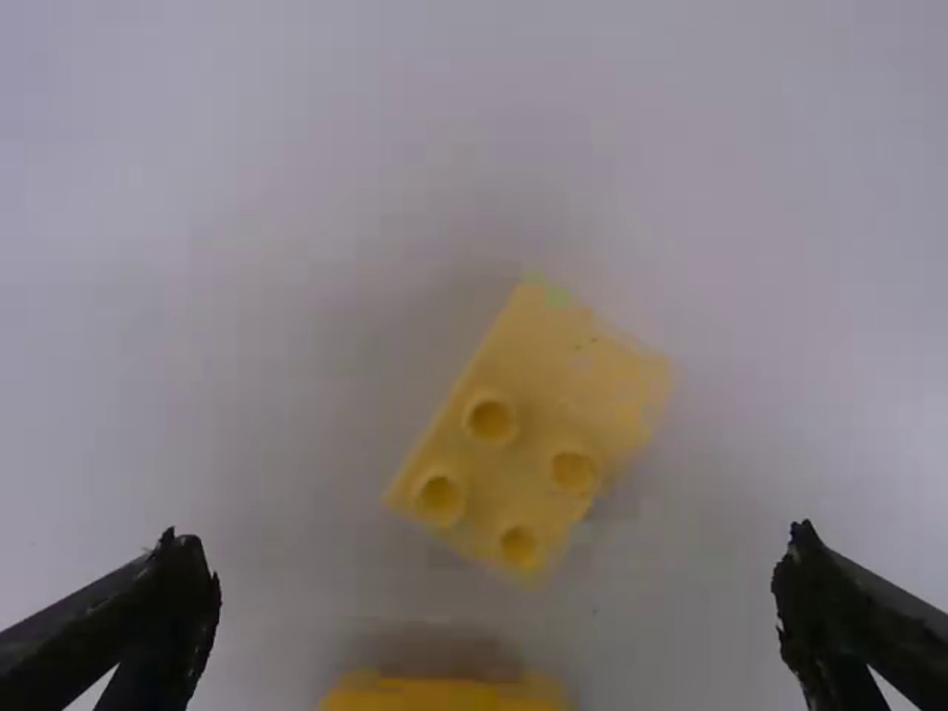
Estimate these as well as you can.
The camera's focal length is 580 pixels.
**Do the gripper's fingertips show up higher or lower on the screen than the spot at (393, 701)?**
higher

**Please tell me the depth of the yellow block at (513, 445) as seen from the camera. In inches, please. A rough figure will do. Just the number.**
4

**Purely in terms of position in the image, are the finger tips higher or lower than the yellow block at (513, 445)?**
lower

